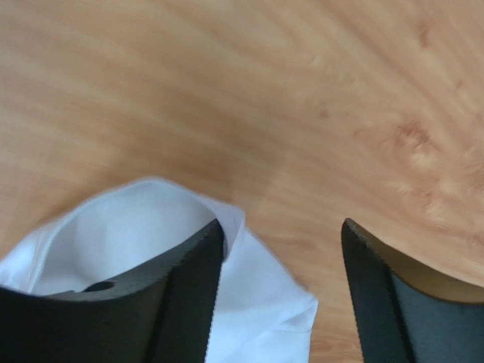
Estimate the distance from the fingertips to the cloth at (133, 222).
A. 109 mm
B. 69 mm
B

